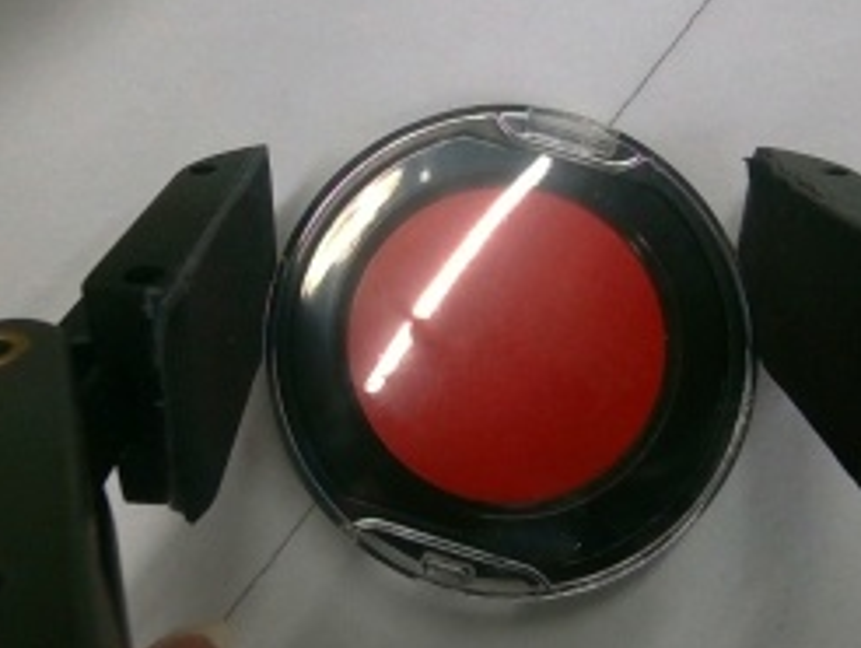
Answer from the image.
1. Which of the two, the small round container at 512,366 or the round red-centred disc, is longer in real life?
the small round container
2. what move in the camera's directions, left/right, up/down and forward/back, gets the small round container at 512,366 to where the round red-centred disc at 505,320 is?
0.001 m left, then 0.006 m up, then 0.001 m forward
